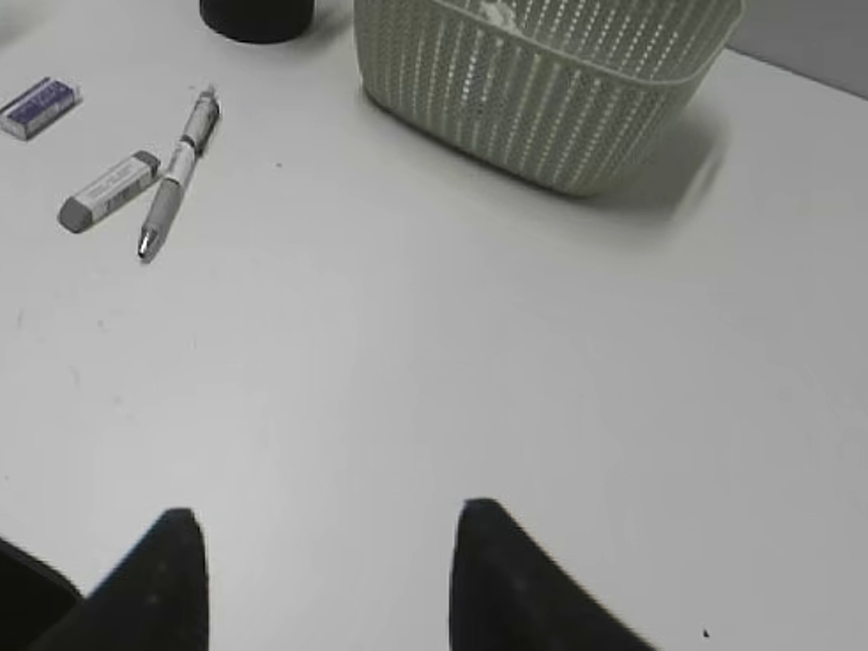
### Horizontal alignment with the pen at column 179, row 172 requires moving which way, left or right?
left

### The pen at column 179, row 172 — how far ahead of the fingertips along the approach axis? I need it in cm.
38.9

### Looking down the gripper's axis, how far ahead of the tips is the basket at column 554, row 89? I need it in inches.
14.7

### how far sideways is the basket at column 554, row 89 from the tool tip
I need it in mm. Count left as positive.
-121

